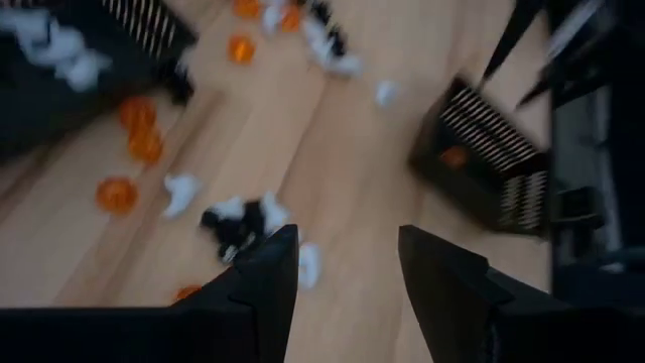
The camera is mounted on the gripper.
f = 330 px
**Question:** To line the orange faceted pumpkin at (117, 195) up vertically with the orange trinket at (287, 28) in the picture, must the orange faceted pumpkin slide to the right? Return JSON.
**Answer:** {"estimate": "yes"}

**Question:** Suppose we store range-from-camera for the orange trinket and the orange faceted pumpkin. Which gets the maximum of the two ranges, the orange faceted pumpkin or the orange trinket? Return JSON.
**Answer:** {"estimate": "the orange trinket"}

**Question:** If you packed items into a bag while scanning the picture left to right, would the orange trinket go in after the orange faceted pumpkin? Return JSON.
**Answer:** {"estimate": "yes"}

